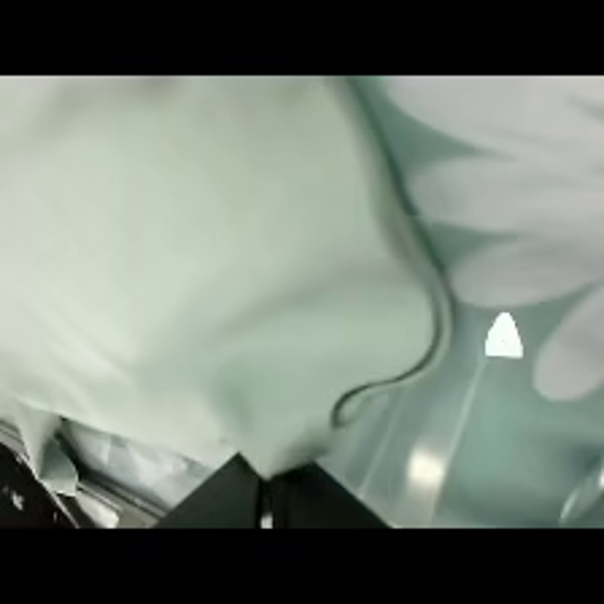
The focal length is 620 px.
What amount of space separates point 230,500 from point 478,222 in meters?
0.084

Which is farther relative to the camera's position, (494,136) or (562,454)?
(562,454)

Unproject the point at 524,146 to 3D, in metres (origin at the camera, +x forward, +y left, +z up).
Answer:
(0.115, -0.049, 0.035)

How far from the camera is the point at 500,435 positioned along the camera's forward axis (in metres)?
0.174

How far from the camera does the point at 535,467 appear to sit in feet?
0.569

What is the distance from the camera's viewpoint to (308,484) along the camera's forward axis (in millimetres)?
154

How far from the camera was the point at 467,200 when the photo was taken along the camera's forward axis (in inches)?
5.19

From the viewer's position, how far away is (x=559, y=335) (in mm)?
139

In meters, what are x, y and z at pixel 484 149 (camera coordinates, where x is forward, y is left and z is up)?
(0.121, -0.043, 0.036)

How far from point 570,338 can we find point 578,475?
0.048m

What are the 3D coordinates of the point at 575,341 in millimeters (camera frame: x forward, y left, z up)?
(136, -69, -1)

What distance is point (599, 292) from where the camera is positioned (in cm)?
12.4

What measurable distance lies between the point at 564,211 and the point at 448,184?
0.079 ft

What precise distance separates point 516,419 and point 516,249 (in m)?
0.055

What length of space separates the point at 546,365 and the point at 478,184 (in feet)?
0.159

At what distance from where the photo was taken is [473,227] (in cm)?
13.6

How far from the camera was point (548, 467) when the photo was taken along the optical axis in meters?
0.170

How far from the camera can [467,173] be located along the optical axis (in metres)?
0.127

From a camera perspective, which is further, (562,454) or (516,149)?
(562,454)

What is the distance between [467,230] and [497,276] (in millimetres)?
13

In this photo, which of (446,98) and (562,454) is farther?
(562,454)
